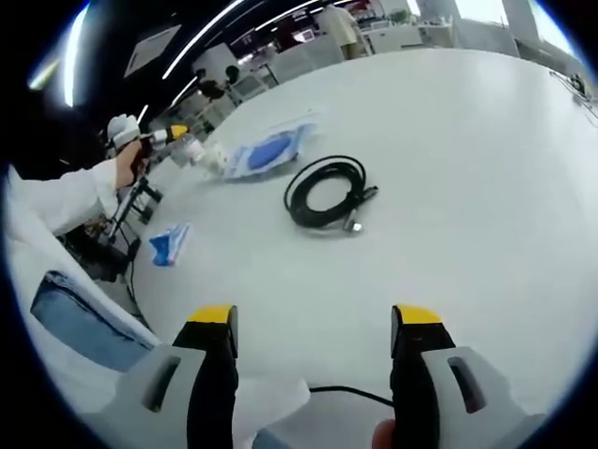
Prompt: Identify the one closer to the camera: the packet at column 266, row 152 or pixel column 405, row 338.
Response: Pixel column 405, row 338

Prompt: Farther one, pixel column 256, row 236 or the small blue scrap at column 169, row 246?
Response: The small blue scrap at column 169, row 246

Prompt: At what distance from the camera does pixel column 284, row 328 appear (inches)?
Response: 6.8 in

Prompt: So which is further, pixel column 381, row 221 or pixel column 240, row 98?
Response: Pixel column 240, row 98

